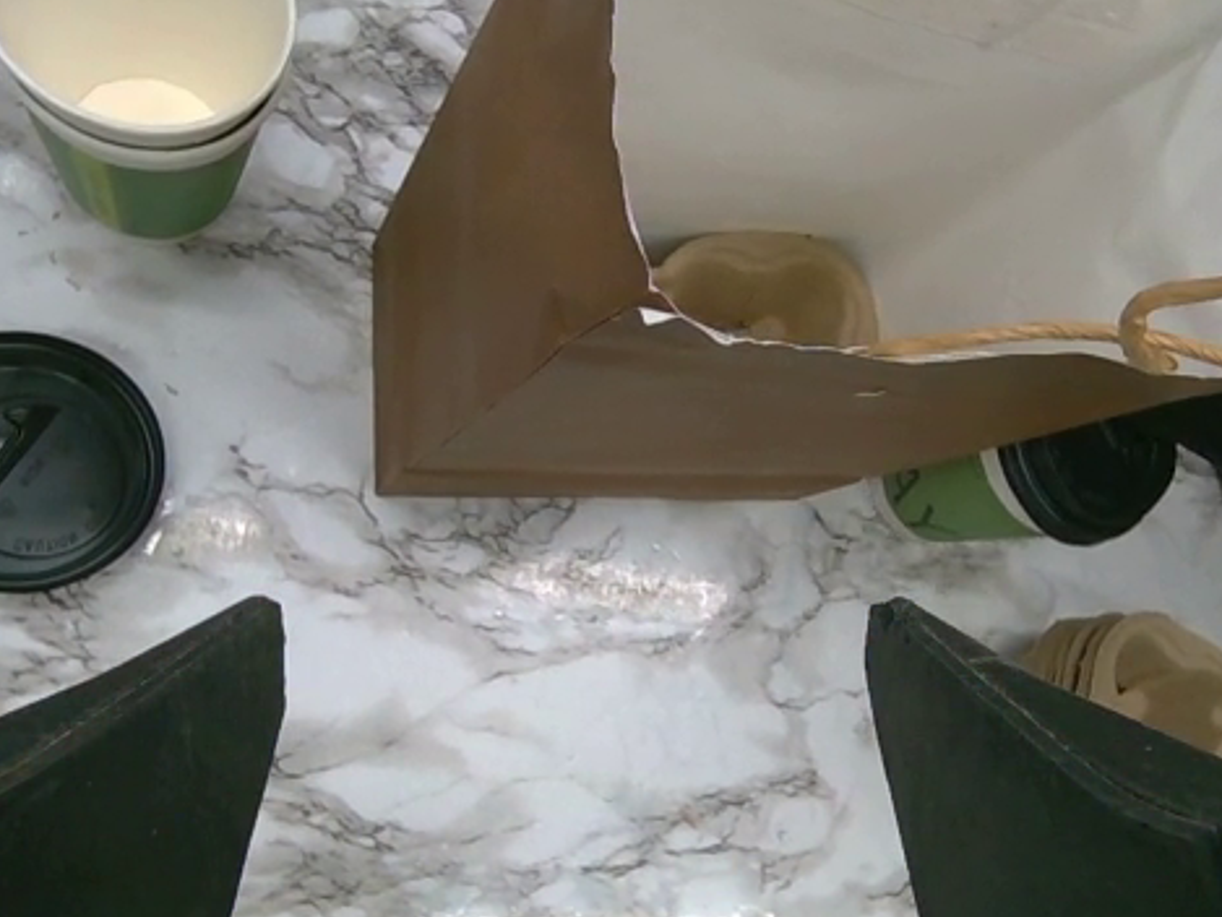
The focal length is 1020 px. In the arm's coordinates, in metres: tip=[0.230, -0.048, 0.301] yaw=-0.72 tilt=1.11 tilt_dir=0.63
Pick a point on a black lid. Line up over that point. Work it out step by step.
Black lid: at (14, 459)
Going straight down, the gripper lands at: (311, 660)
Error right in the image ≈ -0.110 m
Error up in the image ≈ 0.070 m
Image right, in the arm's axes = (cos(yaw), sin(yaw)) = (cos(-0.72), sin(-0.72)) = (0.752, -0.659)
Image up, in the arm's axes = (-sin(yaw), cos(yaw)) = (0.659, 0.752)
Move = error right × image right + error up × image up = -0.110 × (0.752, -0.659) + 0.070 × (0.659, 0.752) = (-0.037, 0.125) m
Goal = tip + move = (0.230, -0.048) + (-0.037, 0.125) = (0.193, 0.077) m
Distance to move = √((-0.037)² + 0.125²) = 0.130 m
Already lined up (within 0.02 m)? 0.130 ≥ 0.02, so no
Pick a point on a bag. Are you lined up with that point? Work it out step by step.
Bag: at (777, 42)
Going straight down, the gripper lands at: (311, 660)
Error right in the image ≈ 0.100 m
Error up in the image ≈ 0.180 m
Image right, in the arm's axes = (cos(yaw), sin(yaw)) = (cos(-0.72), sin(-0.72)) = (0.752, -0.659)
Image up, in the arm's axes = (-sin(yaw), cos(yaw)) = (0.659, 0.752)
Move = error right × image right + error up × image up = 0.100 × (0.752, -0.659) + 0.180 × (0.659, 0.752) = (0.194, 0.069) m
Goal = tip + move = (0.230, -0.048) + (0.194, 0.069) = (0.424, 0.021) m
Distance to move = √(0.194² + 0.069²) = 0.206 m
Lined up (within 0.02 m)? 0.206 ≥ 0.02, so no
